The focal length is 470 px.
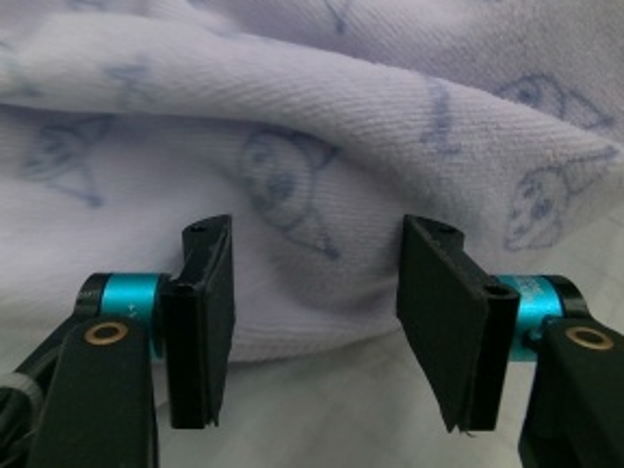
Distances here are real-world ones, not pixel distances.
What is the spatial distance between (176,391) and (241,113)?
52 mm

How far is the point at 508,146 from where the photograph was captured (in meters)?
0.095

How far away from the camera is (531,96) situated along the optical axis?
0.109 meters

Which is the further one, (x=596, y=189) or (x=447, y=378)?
(x=596, y=189)

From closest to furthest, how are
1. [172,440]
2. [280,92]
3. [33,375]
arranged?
[33,375] → [280,92] → [172,440]

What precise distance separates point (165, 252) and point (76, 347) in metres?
0.033

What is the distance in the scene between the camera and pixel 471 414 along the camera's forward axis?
0.246 ft

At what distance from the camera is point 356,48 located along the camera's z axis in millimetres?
103

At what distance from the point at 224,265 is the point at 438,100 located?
0.171 feet

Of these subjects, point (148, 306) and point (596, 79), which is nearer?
point (148, 306)

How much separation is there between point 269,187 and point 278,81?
0.020m

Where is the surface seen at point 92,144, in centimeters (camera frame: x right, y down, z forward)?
(-4.7, -1.9, 9.7)

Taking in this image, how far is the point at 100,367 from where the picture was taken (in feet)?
0.201

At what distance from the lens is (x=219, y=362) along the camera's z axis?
8.0 centimetres

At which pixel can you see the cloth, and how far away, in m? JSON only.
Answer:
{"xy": [302, 135], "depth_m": 0.094}

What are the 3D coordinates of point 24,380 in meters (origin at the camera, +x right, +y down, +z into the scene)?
(-0.041, 0.021, 0.063)

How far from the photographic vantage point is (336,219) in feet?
0.315

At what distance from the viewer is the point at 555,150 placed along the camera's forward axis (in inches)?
3.86
